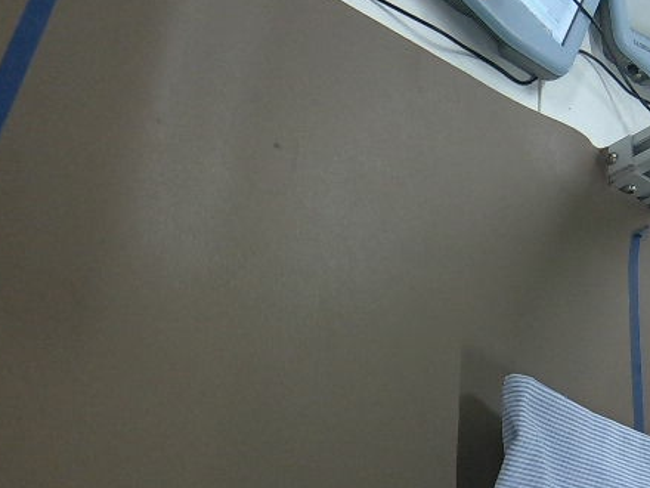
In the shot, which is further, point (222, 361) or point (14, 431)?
point (222, 361)

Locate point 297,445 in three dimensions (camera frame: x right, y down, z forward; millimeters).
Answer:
(-12, 91, 307)

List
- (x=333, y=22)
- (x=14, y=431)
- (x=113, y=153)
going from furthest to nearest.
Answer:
(x=333, y=22) → (x=113, y=153) → (x=14, y=431)

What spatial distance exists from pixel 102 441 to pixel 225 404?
0.052m

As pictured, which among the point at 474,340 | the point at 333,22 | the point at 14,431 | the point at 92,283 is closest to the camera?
the point at 14,431

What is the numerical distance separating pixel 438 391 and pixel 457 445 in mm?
30

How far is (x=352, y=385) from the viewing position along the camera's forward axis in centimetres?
33.1

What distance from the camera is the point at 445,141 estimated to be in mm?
423

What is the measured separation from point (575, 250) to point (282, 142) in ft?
0.710

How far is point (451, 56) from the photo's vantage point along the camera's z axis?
618 mm

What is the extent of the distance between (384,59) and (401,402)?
207 millimetres

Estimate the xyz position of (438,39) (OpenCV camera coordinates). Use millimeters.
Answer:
(101, -182, 617)

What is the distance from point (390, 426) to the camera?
33.4 cm

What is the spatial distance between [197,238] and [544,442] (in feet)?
0.717

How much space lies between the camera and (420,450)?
33.7cm

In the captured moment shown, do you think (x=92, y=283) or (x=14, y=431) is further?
(x=92, y=283)

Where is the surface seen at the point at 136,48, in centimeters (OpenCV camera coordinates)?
(-8.9, -9.2, 33.9)

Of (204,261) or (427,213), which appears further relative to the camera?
(427,213)

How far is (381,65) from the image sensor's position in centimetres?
41.8

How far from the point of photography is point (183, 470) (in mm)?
280

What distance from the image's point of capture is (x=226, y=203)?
33.3cm

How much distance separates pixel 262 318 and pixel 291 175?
3.13 inches

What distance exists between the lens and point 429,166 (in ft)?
1.341
